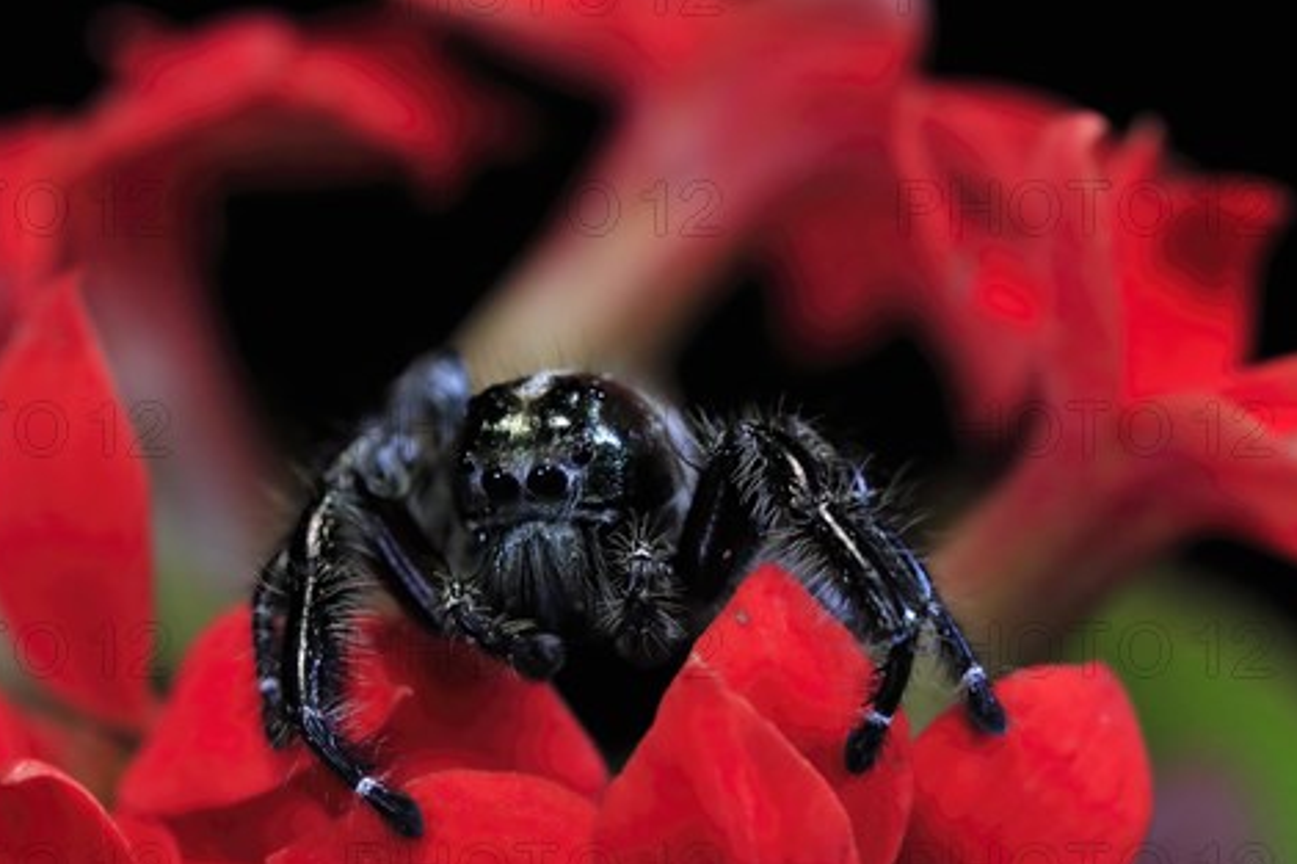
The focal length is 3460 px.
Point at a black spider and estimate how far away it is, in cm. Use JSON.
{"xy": [575, 545], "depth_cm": 6.5}
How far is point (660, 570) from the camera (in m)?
0.065
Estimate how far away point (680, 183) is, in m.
0.088
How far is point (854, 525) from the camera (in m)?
0.063
